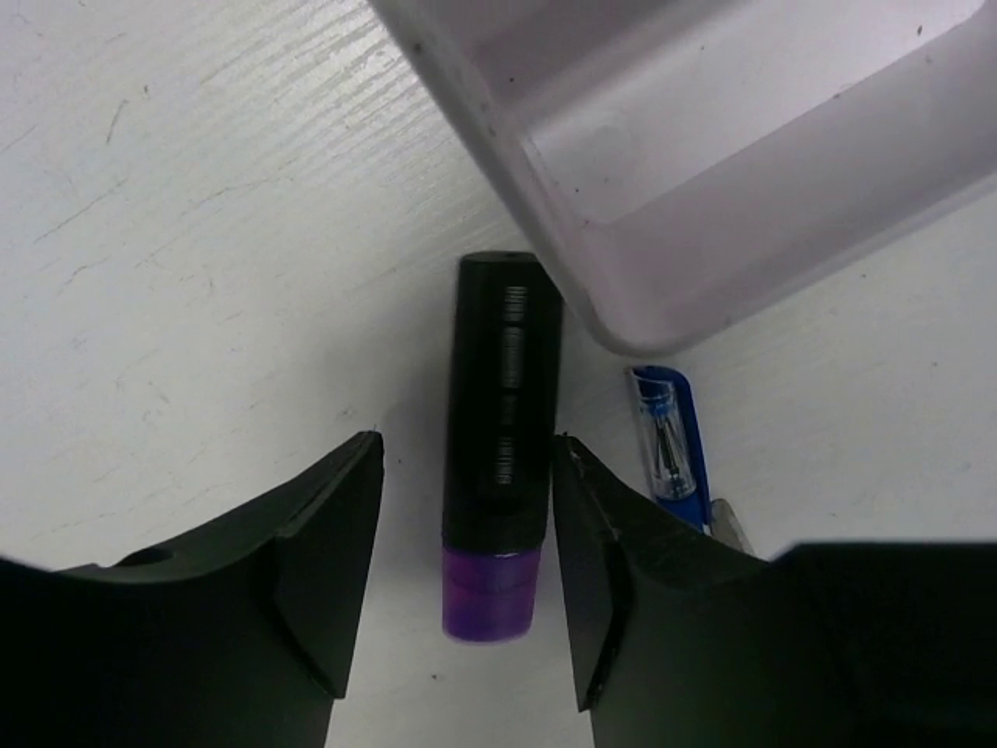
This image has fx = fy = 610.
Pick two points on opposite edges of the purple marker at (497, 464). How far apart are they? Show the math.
Real span: about 9.7 cm
Opposite edges: (484, 641), (513, 252)
Span in the image = sqrt((513 - 484)^2 + (641 - 252)^2) = 390 px
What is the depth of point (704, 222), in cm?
13.3
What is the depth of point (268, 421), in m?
0.16
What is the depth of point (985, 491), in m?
0.16
